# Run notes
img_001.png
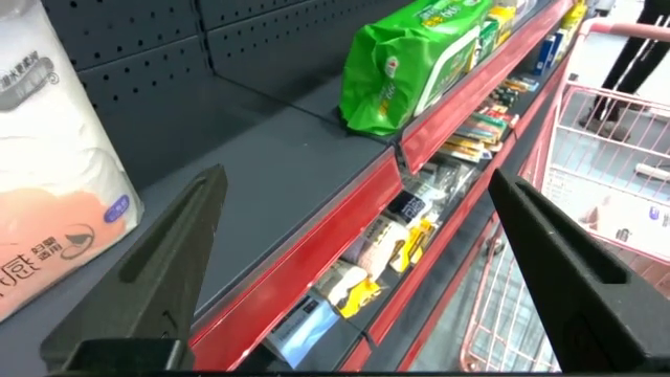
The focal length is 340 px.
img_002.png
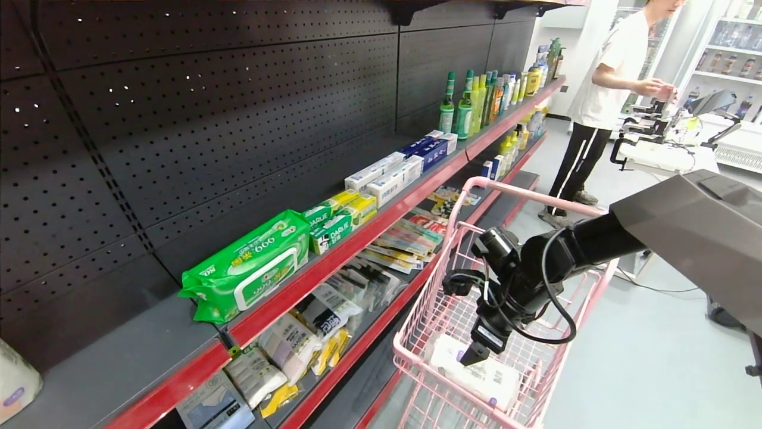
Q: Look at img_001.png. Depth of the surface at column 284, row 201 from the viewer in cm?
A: 29.2 centimetres.
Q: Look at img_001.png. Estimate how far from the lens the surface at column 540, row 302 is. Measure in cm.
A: 9.9 centimetres.
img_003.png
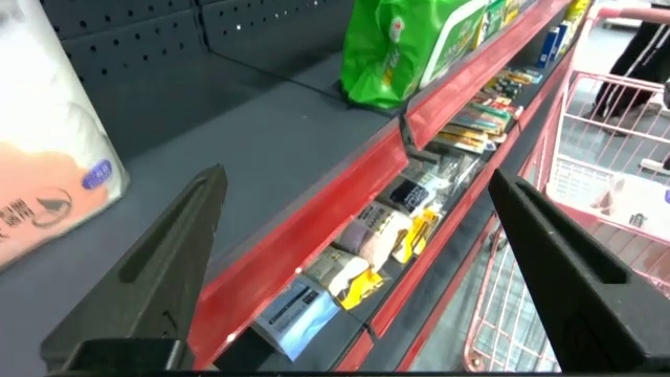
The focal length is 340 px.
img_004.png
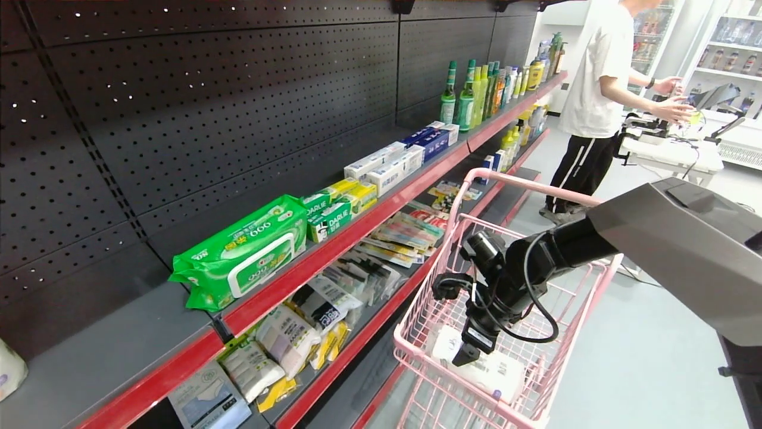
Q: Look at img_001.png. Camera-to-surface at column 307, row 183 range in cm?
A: 30.7 centimetres.
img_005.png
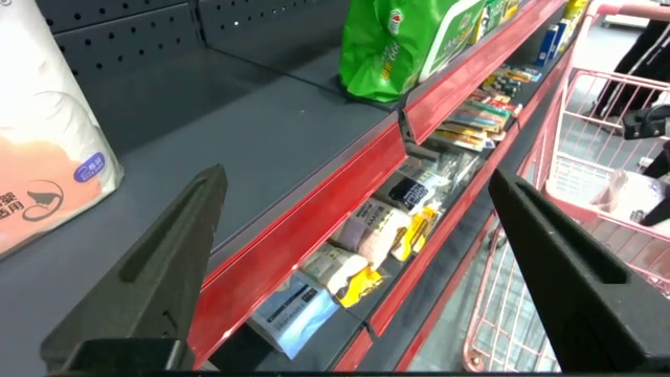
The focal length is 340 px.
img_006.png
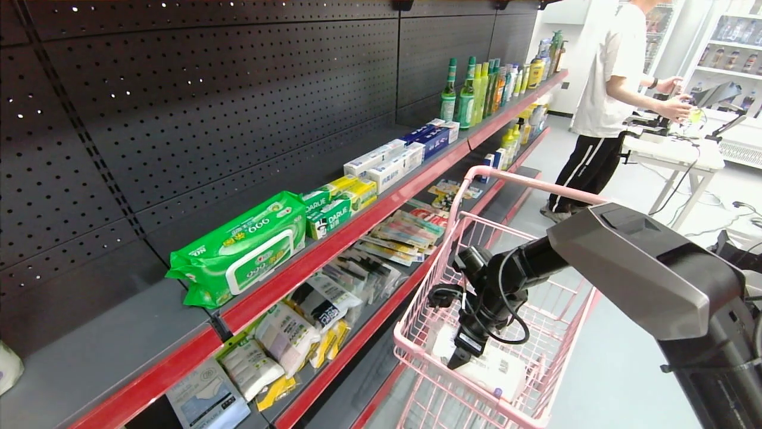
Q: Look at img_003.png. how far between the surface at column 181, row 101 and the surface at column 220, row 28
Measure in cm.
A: 16.7 centimetres.
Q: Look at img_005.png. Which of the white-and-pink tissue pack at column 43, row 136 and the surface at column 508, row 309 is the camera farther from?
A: The surface at column 508, row 309.
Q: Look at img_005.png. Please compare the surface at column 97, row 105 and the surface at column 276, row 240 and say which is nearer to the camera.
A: The surface at column 276, row 240.
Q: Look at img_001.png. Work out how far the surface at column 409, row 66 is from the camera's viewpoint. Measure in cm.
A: 29.2 centimetres.
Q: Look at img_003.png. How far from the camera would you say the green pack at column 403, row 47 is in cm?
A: 28.4 centimetres.
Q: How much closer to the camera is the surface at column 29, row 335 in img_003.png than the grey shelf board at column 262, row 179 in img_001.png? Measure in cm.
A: 12.6 centimetres.
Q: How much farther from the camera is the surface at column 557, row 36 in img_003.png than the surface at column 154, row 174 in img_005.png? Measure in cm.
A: 97.5 centimetres.
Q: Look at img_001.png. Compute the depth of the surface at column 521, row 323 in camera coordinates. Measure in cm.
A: 117.0 centimetres.
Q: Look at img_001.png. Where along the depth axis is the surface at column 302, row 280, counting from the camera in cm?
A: 27.4 centimetres.
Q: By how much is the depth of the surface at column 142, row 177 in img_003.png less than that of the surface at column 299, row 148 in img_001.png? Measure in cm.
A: 6.9 centimetres.
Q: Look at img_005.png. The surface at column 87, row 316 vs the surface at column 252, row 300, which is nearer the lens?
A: The surface at column 87, row 316.
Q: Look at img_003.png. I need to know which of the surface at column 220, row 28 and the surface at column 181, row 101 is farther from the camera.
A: The surface at column 220, row 28.
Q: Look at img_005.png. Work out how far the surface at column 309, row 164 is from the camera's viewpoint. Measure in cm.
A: 26.2 centimetres.
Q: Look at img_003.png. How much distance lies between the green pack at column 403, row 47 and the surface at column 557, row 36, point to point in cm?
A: 130.4 centimetres.
